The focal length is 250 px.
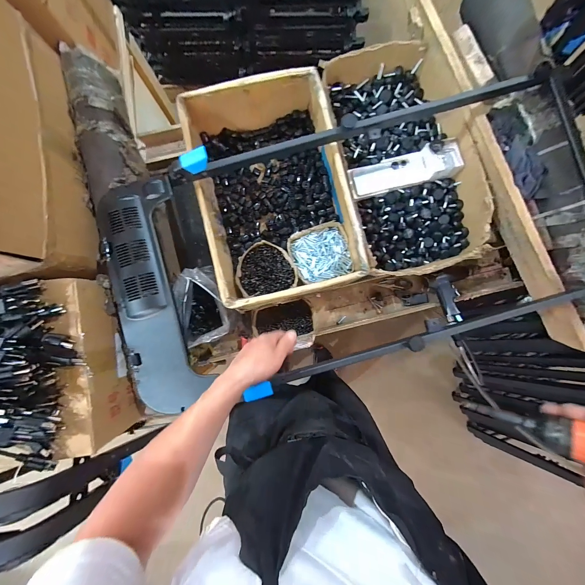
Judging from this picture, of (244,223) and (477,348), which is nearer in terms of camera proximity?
(244,223)

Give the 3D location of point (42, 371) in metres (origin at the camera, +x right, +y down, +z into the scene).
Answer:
(-0.461, 0.146, 0.466)

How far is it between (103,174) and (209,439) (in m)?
0.64

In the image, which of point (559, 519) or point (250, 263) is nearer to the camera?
point (250, 263)

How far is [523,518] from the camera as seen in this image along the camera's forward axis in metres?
1.12

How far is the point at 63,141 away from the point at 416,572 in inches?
35.68

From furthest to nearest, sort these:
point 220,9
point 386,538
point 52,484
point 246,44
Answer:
point 246,44 → point 220,9 → point 52,484 → point 386,538

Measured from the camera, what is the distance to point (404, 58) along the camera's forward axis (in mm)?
698

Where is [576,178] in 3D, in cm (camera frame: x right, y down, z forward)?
(65.4, -26.1, 58.0)

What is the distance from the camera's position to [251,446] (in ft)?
1.70

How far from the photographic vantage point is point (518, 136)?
1.969 feet

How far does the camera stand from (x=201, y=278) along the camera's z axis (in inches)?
23.78

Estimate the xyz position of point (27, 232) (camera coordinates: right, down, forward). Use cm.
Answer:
(-47.9, -10.9, 45.6)

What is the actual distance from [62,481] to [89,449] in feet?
0.20

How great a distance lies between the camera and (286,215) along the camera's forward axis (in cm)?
73.9

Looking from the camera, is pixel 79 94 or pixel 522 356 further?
pixel 522 356

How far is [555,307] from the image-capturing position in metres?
0.62

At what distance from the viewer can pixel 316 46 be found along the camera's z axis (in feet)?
3.96

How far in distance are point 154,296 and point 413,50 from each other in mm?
918

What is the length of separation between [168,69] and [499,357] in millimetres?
2293

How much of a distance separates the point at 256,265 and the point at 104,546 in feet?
1.83

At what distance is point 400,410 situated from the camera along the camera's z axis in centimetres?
167.3

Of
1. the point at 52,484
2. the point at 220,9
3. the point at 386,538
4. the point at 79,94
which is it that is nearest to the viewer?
the point at 386,538
